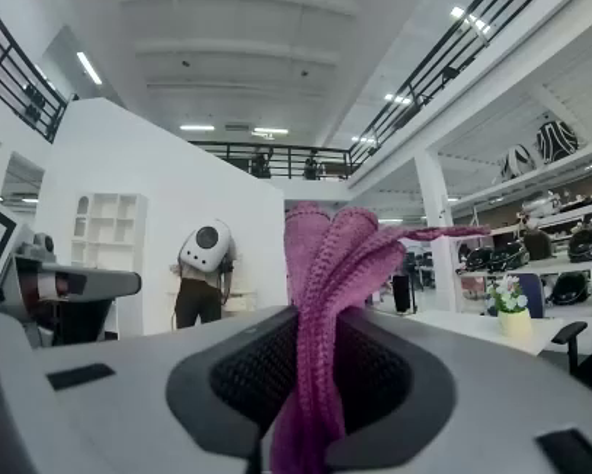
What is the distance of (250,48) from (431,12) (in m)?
4.517

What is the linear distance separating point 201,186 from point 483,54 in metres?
3.655

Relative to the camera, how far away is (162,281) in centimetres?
261.1

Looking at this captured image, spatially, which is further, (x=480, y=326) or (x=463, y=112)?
(x=463, y=112)

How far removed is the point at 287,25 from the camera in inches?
146.70

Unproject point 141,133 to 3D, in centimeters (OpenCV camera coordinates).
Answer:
(-230.2, -141.6, 266.2)

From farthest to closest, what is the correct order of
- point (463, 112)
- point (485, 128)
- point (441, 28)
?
point (441, 28), point (485, 128), point (463, 112)

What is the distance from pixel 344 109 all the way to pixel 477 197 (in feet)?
15.939

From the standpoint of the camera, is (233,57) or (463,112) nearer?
(463,112)

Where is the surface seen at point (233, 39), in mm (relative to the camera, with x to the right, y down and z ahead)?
(-1701, -4767, 4055)

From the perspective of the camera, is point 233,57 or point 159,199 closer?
point 159,199

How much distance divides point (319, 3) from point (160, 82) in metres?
5.061

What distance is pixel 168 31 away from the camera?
141.28 inches

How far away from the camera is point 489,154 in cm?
295.6

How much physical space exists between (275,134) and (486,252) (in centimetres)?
743.0

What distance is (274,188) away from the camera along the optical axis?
315.3cm

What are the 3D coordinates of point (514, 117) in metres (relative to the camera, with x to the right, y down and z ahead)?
(2.960, -1.509, 1.846)

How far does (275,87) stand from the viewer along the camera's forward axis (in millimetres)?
5590

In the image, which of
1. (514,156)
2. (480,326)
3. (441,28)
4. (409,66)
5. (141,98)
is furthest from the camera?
(141,98)

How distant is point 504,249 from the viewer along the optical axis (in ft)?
5.474

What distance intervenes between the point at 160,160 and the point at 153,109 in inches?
219.47

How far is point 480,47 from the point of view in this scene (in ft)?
4.566

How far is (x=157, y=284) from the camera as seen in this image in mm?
2590
